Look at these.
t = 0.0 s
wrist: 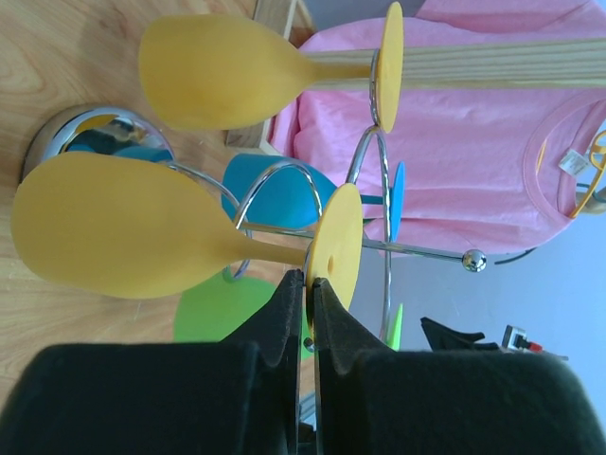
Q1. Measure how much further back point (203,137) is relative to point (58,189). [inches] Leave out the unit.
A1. 9.7

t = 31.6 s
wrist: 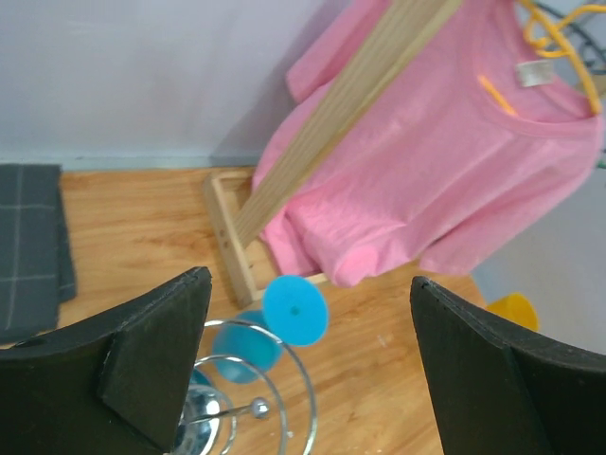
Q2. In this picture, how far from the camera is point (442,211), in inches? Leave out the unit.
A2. 23.6

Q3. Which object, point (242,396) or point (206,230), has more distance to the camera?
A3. point (206,230)

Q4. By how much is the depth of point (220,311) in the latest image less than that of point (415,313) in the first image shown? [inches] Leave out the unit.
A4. 17.0

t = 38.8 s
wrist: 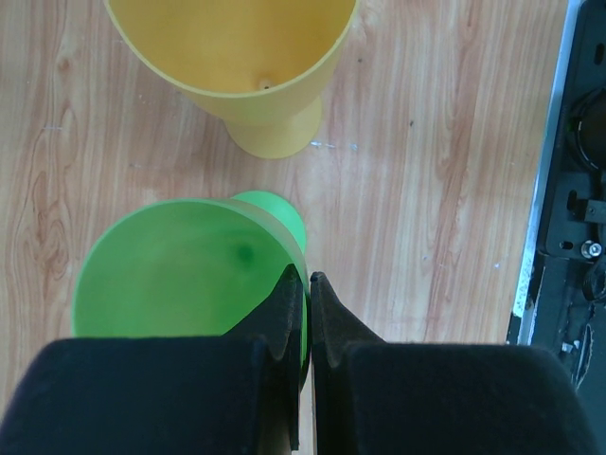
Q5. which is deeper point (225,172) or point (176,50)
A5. point (225,172)

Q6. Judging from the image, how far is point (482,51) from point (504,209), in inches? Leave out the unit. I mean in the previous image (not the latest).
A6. 9.1

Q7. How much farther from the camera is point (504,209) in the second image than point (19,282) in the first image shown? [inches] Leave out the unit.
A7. 11.5

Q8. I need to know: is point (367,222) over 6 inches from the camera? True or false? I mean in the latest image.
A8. True.

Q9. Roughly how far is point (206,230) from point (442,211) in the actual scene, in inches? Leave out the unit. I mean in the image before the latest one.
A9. 15.6

